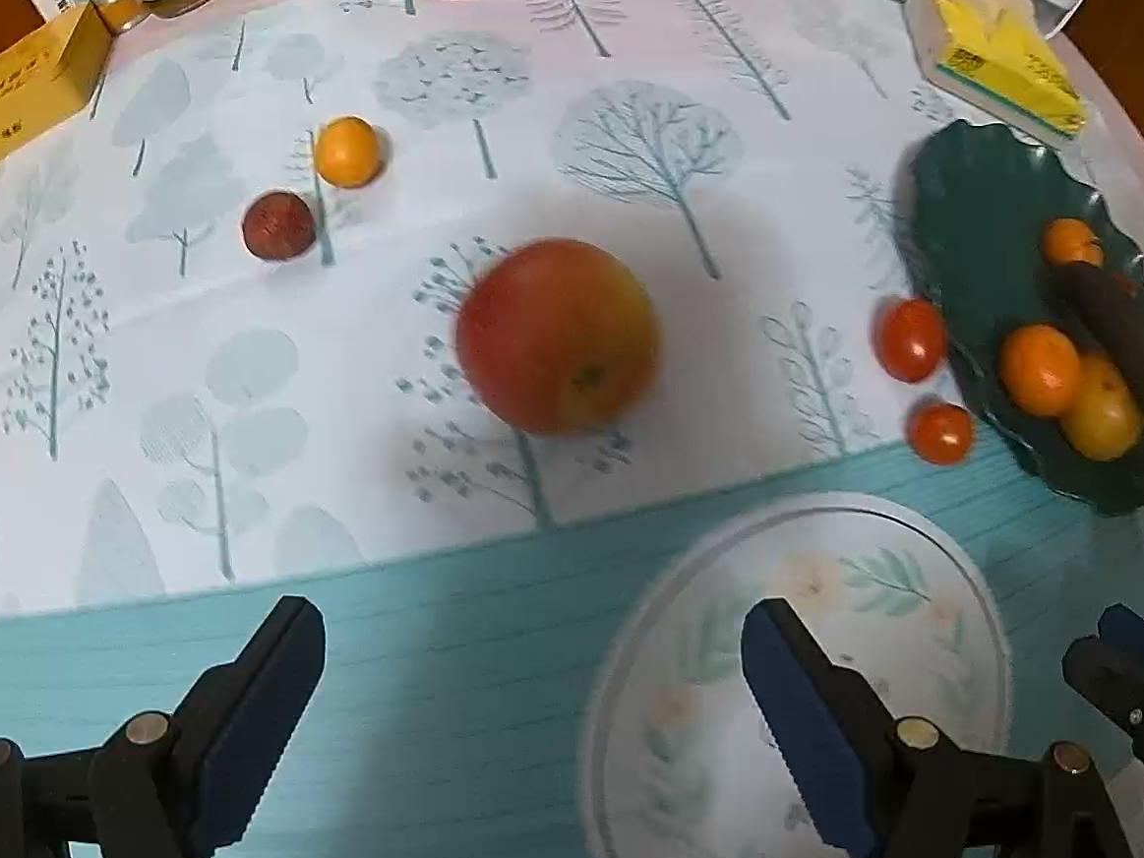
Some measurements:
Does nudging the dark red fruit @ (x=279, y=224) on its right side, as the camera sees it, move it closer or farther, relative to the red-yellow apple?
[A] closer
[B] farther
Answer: B
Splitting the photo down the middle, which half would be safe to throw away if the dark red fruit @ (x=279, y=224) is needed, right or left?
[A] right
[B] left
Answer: A
